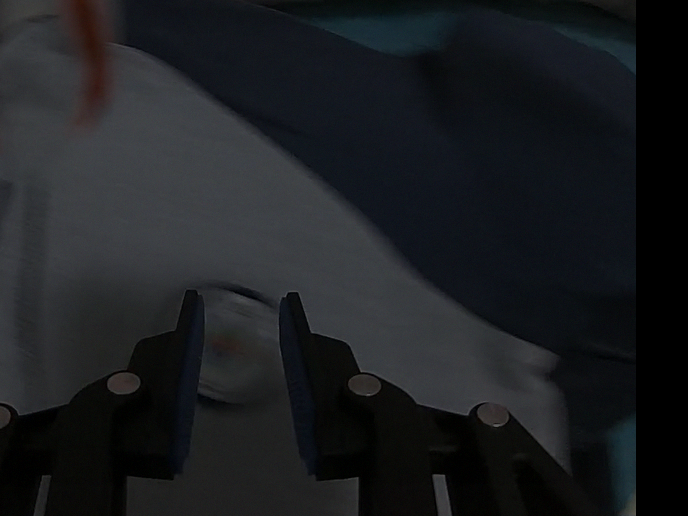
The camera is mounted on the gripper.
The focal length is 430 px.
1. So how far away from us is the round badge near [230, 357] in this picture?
14.6 centimetres
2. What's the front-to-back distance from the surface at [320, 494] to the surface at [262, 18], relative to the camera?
8.1 centimetres
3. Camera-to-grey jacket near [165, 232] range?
16.3 centimetres
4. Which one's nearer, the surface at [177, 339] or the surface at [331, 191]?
the surface at [177, 339]
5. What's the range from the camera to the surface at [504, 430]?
7.5 centimetres
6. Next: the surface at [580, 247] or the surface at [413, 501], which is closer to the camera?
the surface at [413, 501]
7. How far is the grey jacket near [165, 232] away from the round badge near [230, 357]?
5.8 centimetres
